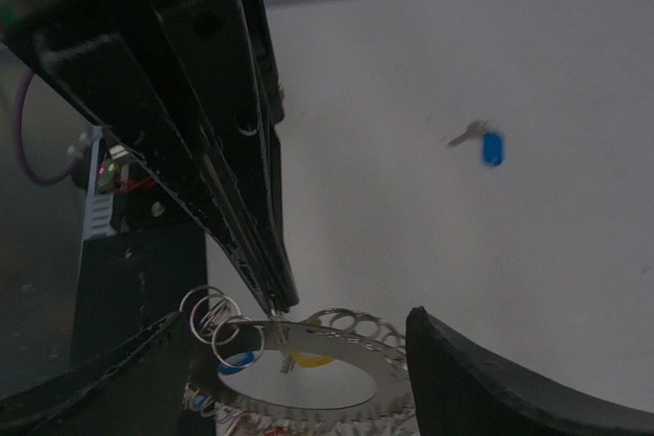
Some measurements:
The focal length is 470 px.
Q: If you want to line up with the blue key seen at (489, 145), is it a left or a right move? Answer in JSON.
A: {"estimate": "right"}
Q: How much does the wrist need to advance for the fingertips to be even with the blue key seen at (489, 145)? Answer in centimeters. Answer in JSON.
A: {"estimate_cm": 34.4}
